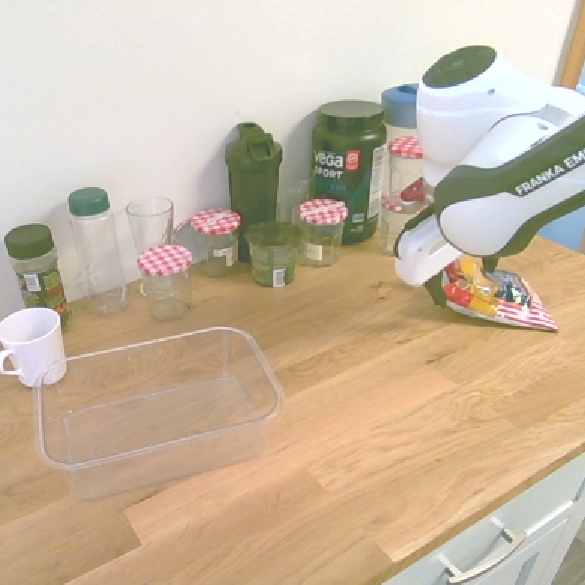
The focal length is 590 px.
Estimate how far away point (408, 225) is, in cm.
68.4
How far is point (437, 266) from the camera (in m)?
0.733
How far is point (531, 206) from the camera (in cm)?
48.7
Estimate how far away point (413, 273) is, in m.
0.719
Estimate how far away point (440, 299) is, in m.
0.802
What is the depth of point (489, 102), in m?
0.557
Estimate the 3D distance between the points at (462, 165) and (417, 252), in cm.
16.3
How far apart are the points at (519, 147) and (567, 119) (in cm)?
5.2
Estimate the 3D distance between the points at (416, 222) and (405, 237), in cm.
2.0
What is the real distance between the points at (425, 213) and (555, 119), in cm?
17.6
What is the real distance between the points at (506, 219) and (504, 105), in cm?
12.5
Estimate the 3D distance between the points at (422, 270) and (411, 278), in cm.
1.6
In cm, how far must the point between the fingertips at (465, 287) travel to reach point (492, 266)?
4.4
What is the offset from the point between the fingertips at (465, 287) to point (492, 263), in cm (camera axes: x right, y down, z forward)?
2.9, -3.1, -1.8
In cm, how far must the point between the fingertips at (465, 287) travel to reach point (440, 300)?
5.6
